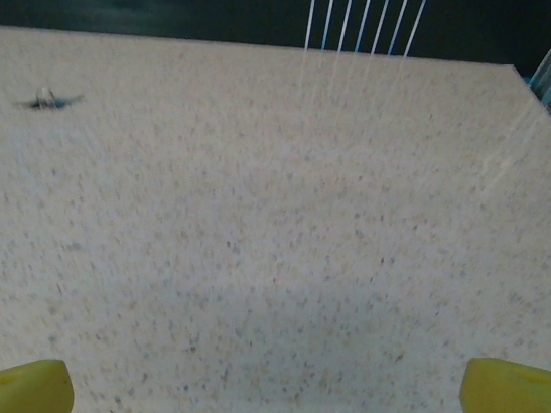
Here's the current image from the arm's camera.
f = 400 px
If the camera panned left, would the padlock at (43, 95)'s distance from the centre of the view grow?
No
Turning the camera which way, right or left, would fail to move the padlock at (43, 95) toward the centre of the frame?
Right
